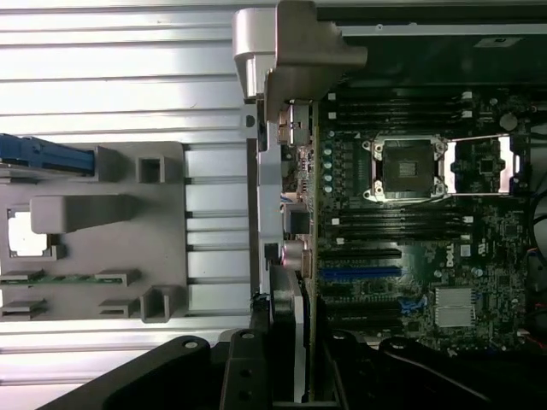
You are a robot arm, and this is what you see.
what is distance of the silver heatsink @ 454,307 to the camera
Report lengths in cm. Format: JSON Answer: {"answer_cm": 38.0}
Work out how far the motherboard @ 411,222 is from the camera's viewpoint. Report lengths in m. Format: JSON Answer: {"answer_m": 0.379}
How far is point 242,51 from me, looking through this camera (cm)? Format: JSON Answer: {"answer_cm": 22.8}
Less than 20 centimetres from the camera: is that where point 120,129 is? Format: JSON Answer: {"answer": false}
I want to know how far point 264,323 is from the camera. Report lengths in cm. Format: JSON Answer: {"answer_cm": 12.3}
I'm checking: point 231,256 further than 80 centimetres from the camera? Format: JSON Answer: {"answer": false}
